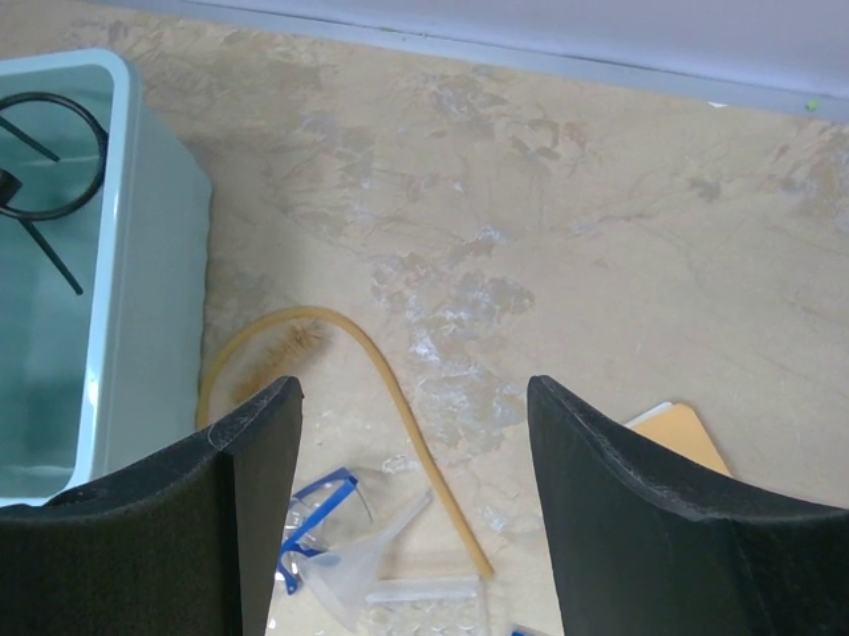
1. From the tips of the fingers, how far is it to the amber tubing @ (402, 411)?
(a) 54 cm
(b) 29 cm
(b)
